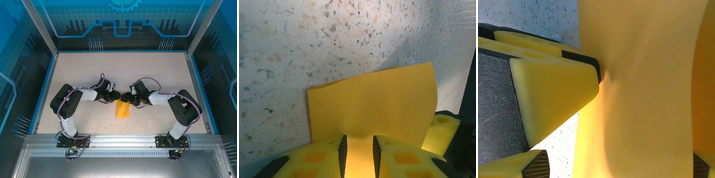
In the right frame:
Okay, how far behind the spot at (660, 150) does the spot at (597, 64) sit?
0.9 inches
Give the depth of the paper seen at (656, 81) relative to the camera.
3.7 inches
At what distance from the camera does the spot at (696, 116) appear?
3.5 inches
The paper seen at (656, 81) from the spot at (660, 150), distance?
1.2 inches
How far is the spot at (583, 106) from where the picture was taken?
4.0 inches
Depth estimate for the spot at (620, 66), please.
4.5 inches
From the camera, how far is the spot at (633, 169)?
4.5 inches
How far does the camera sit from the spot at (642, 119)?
4.1 inches
